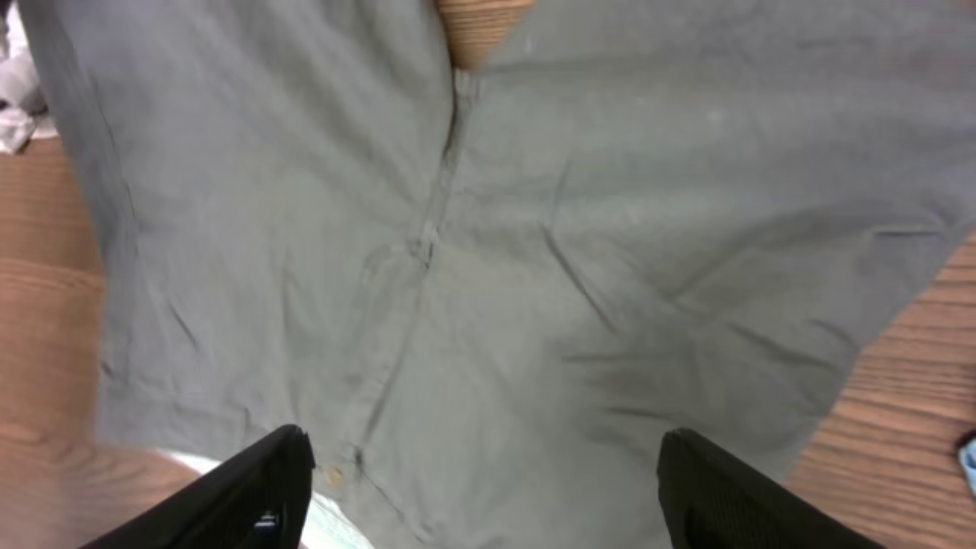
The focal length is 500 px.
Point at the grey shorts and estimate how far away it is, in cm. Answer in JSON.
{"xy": [523, 261], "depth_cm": 31.9}
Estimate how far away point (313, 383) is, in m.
0.372
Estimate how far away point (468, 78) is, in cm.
33.1
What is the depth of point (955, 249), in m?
0.247
